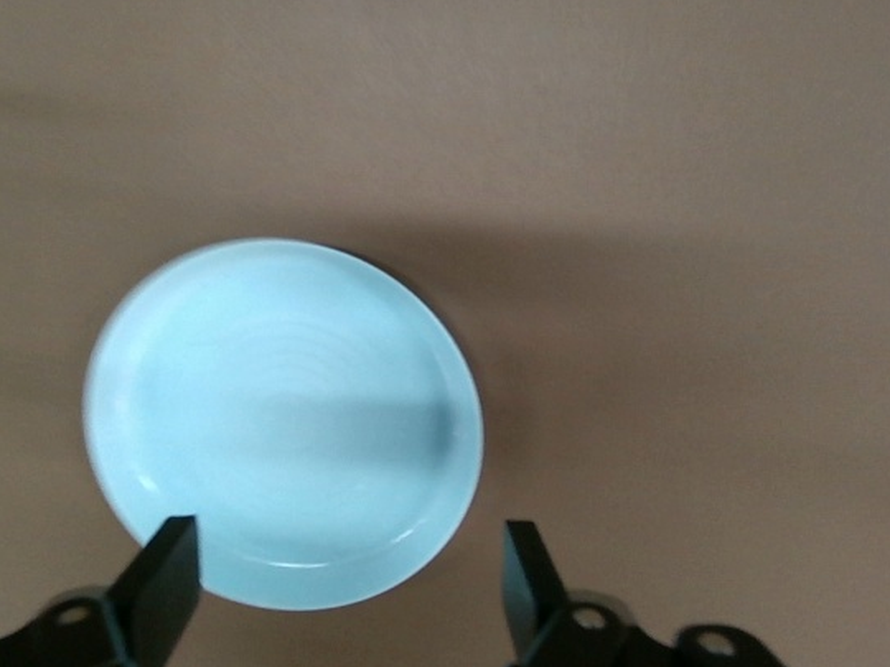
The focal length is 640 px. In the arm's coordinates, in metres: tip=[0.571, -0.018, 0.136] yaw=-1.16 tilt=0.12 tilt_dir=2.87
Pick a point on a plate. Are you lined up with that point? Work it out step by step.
Plate: at (279, 394)
Going straight down, the gripper lands at: (395, 378)
Gap right in the picture: about -0.056 m
Gap up in the picture: about -0.009 m
Picture right, in the arm's axes = (cos(yaw), sin(yaw)) = (cos(-1.16), sin(-1.16)) = (0.399, -0.917)
Picture up, in the arm's axes = (-sin(yaw), cos(yaw)) = (0.917, 0.399)
Move = gap right * picture right + gap up * picture up = -0.056 * (0.399, -0.917) + (-0.009) * (0.917, 0.399) = (-0.031, 0.048) m
Goal = tip + move = (0.571, -0.018) + (-0.031, 0.048) = (0.540, 0.030) m
Length of the move = sqrt((-0.031)^2 + 0.048^2) = 0.057 m
Lined up (within 0.02 m)? 0.057 >= 0.02, so no
